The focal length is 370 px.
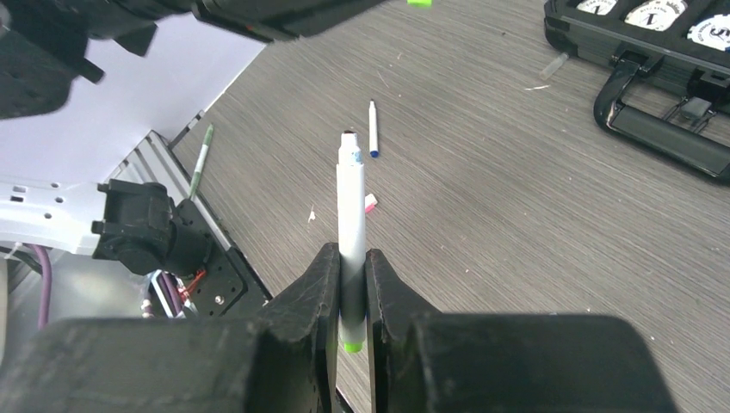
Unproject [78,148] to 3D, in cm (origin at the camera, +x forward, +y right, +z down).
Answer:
(61.6, -47.1, -10.5)

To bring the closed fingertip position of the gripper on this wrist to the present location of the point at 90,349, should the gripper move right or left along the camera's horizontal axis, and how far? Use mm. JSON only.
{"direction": "left", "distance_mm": 21}

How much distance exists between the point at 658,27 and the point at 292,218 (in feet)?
1.371

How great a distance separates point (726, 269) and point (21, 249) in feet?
3.097

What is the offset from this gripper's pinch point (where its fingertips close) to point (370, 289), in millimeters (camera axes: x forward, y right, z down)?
(-48, 6, 3)

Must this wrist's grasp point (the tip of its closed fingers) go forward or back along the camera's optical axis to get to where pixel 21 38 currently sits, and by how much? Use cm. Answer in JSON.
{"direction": "forward", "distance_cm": 3.4}

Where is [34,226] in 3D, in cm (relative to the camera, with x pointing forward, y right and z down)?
(33.9, -30.0, 1.4)

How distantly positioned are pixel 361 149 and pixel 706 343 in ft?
1.192

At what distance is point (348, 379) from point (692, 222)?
330 mm

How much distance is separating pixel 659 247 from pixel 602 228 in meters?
0.043

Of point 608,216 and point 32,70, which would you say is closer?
point 32,70

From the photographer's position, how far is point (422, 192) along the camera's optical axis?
1.344 ft

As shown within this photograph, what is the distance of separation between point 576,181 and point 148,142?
674 mm

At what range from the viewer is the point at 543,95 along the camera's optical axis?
39.3 cm

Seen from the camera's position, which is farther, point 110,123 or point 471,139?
point 110,123

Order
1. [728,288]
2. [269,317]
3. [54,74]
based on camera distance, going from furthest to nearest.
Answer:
[728,288] → [54,74] → [269,317]

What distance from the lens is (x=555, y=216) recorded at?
34.4cm

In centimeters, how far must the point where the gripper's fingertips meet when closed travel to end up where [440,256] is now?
24.2

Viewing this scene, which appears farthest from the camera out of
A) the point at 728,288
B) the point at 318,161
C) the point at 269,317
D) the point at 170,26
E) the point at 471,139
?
the point at 170,26

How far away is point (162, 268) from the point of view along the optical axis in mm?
441

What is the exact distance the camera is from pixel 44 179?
2.002 feet

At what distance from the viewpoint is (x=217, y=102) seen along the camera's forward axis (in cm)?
62.8

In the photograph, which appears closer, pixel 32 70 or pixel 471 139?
pixel 32 70

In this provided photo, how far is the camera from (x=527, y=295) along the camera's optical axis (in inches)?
12.98

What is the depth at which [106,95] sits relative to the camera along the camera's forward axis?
594 mm

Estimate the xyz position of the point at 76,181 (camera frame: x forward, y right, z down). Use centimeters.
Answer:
(64.6, -49.9, -5.3)

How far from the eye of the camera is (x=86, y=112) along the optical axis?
592 mm
